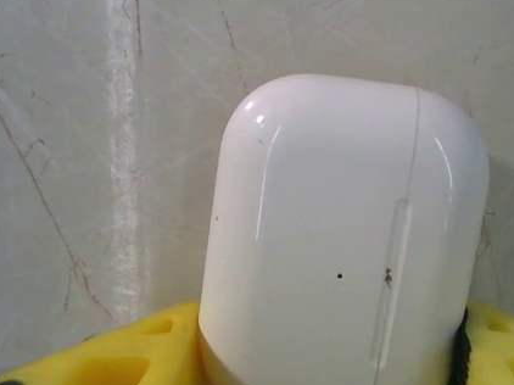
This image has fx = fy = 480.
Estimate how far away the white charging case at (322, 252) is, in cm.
7.5
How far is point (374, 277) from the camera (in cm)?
7.1
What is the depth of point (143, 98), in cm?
9.1
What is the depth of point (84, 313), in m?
0.10
